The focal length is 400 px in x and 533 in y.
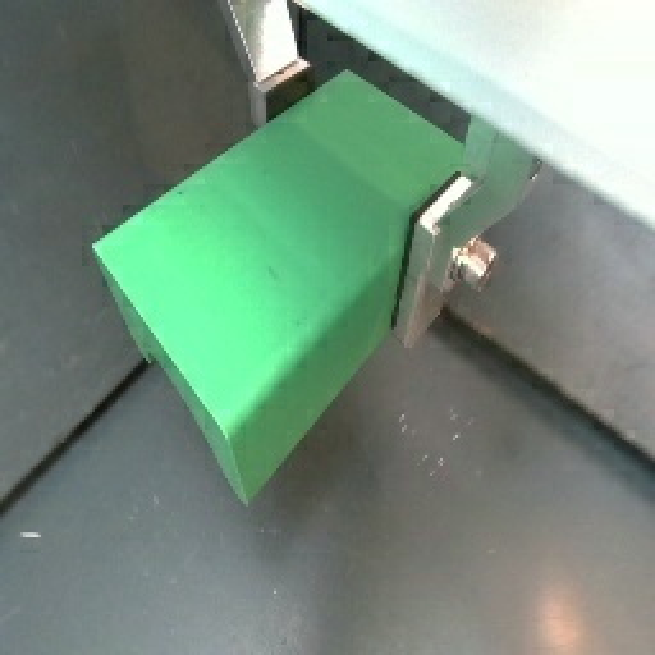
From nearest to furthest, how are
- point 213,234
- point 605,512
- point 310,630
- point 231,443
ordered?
point 231,443
point 213,234
point 310,630
point 605,512

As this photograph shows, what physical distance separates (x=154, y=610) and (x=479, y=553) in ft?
0.423

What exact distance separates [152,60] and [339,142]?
0.110 m

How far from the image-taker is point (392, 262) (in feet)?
0.411

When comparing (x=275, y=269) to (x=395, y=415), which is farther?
(x=395, y=415)

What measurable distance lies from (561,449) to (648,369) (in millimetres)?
43

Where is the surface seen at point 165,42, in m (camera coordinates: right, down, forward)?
(-0.076, -0.106, 0.195)

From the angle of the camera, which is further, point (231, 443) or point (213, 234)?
point (213, 234)

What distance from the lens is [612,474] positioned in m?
0.178

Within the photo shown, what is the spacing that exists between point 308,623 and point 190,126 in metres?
0.180

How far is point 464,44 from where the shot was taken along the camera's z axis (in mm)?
65

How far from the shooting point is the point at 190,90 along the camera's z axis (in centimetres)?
20.3

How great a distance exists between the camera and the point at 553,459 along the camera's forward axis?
181 mm

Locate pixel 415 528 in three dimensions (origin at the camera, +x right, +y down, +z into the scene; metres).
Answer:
(0.040, 0.062, 0.167)

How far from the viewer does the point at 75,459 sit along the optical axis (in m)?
0.177

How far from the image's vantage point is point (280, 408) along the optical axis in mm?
110

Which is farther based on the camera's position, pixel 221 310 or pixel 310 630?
pixel 310 630

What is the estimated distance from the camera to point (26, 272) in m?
0.164

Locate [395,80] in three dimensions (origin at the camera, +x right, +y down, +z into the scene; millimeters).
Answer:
(41, -103, 218)

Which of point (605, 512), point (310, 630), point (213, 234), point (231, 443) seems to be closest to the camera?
point (231, 443)

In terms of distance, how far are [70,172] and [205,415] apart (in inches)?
4.95

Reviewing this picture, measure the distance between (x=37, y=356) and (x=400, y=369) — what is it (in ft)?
0.534

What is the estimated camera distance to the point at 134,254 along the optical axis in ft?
0.389
